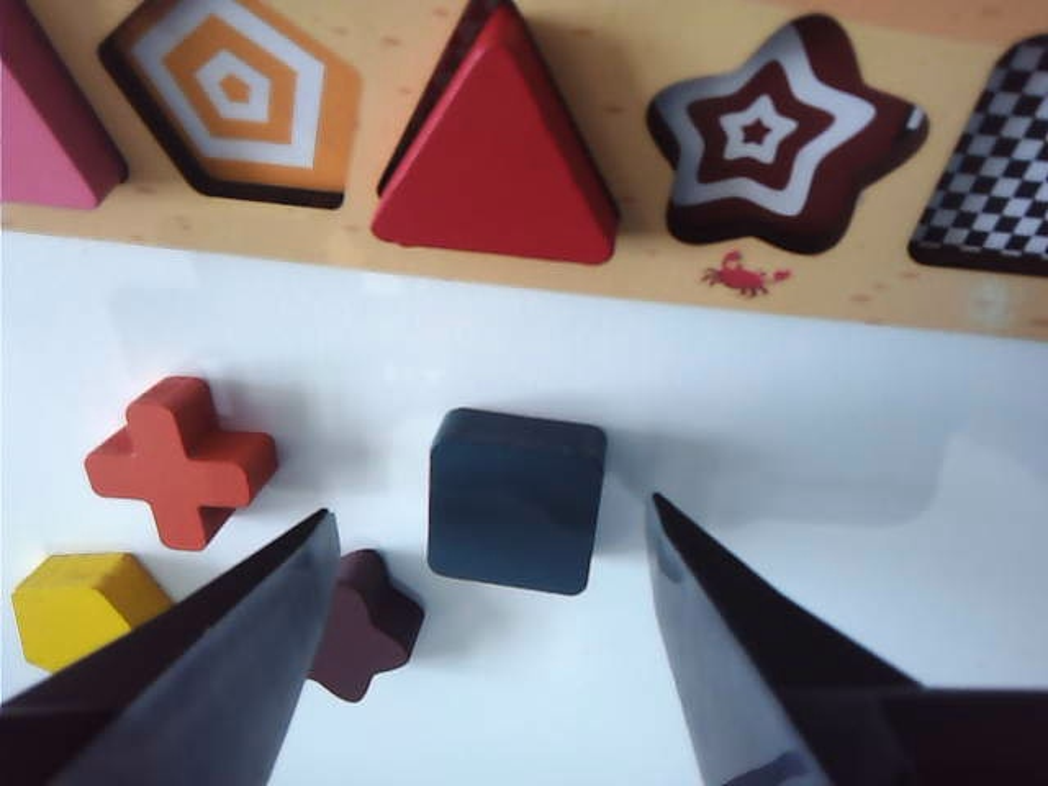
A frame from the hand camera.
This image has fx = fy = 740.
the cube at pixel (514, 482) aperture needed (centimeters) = 3.2
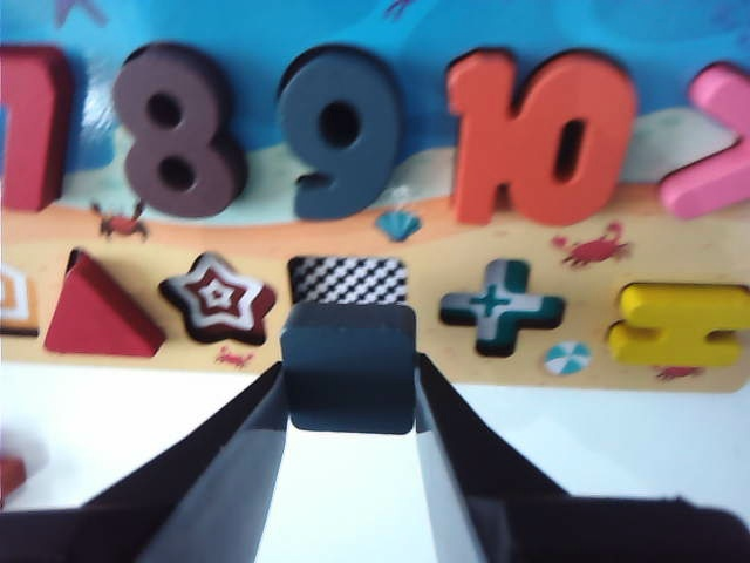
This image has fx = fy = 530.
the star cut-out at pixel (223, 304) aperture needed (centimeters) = 3.3
